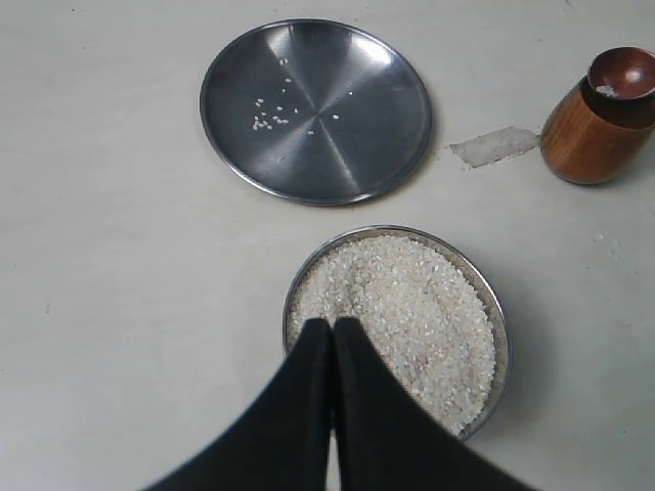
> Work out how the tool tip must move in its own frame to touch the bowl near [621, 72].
23.0 cm to the right / 4.2 cm up / 31.4 cm forward
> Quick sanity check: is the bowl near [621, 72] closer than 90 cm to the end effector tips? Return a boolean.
True
